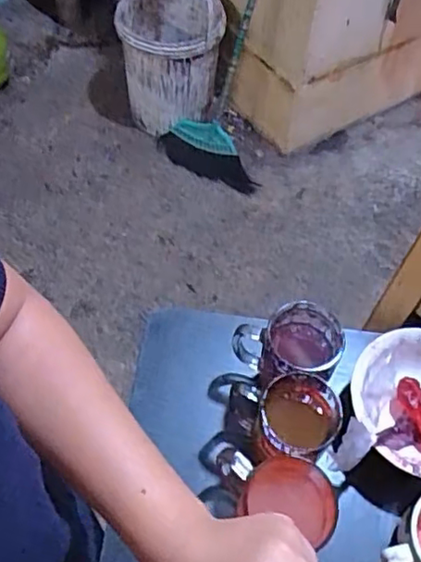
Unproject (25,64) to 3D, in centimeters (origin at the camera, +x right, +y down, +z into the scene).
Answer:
(-58.5, -68.4, 187.1)

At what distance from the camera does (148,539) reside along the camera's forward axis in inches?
15.16

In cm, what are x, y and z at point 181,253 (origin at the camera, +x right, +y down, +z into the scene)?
(-7.5, -7.3, 157.4)

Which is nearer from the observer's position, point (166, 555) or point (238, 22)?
point (166, 555)

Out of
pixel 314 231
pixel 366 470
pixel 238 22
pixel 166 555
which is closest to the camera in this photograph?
pixel 166 555

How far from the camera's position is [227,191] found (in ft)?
5.541

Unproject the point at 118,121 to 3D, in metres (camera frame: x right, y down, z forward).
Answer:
(-0.267, -0.464, 1.739)

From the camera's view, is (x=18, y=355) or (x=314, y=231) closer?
(x=18, y=355)

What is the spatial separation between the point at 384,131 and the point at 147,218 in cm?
82.9

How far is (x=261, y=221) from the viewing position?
164.4cm

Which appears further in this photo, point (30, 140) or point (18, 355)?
point (30, 140)

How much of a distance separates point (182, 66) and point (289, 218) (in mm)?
491

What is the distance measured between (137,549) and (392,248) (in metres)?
1.374

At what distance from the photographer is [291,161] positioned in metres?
1.764

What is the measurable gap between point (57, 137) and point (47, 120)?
0.228 ft

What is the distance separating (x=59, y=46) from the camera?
187.9cm

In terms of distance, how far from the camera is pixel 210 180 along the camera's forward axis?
5.570ft

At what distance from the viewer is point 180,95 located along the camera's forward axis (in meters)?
1.596

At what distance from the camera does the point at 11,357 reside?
0.396 m

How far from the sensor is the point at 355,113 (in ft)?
5.730

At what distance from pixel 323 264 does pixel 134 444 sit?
3.995 feet

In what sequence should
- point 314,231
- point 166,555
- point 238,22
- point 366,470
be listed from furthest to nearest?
point 314,231
point 238,22
point 366,470
point 166,555

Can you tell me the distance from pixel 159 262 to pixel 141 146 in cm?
38.9
